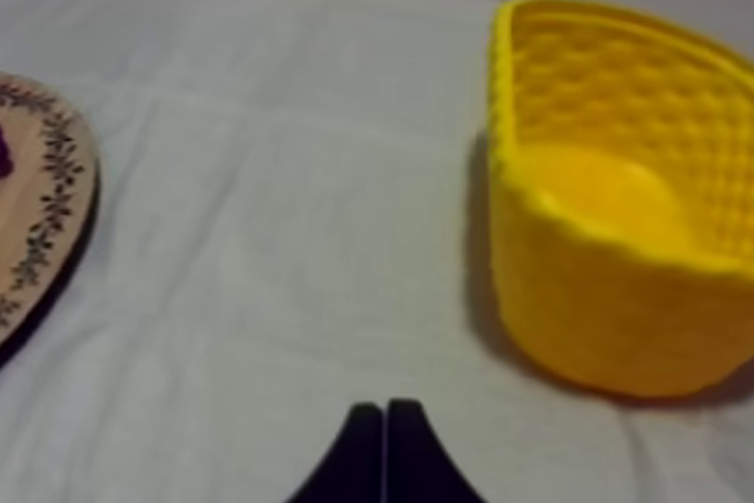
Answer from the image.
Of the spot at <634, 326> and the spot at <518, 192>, the spot at <634, 326> is lower.
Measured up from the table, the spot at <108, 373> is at 0 centimetres.
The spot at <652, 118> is 4 centimetres above the table.
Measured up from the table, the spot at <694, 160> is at 3 centimetres.
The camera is 25 centimetres above the table.
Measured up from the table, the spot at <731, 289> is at 9 centimetres.
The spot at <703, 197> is 2 centimetres above the table.
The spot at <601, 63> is 6 centimetres above the table.
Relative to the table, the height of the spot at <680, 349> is 5 centimetres.
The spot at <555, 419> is 0 centimetres above the table.
